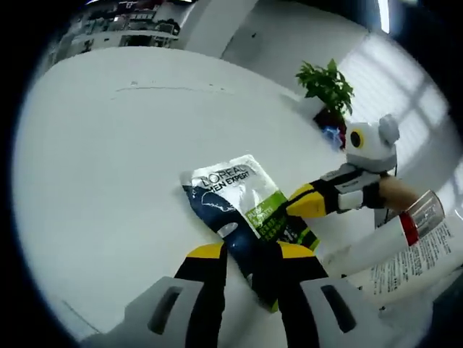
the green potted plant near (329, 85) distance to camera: 637 millimeters
